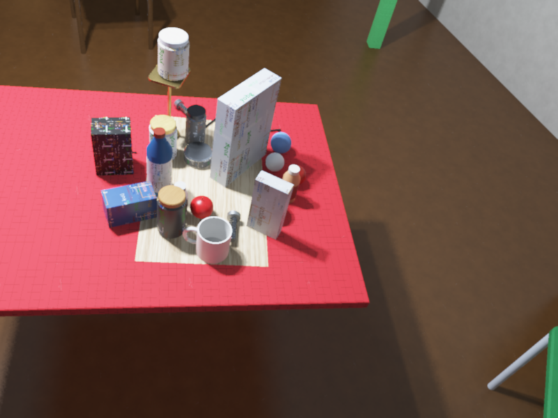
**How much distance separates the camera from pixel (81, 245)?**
approximately 1.29 meters

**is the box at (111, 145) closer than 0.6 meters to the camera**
nope

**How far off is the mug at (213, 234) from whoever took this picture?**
approximately 1.36 meters

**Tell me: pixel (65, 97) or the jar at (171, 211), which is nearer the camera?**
the jar at (171, 211)

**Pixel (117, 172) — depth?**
approximately 1.45 meters

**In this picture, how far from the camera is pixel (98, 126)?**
approximately 1.35 meters

